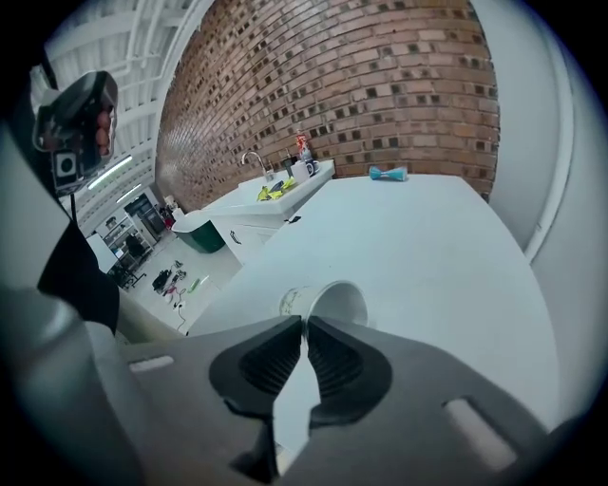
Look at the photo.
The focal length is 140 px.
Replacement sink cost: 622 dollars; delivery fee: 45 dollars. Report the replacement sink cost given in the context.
The replacement sink costs 622 dollars.
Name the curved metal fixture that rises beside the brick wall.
A faucet
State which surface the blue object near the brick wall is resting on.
The blue object is on the white countertop.
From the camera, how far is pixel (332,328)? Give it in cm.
Around 8.1 centimeters.
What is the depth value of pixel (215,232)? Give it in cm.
203.5 centimeters, roughly.
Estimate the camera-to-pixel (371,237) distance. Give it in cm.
It's 28.2 centimeters away.
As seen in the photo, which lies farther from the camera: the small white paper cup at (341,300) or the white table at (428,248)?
I'd go with the white table.
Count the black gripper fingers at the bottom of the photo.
Two fingers
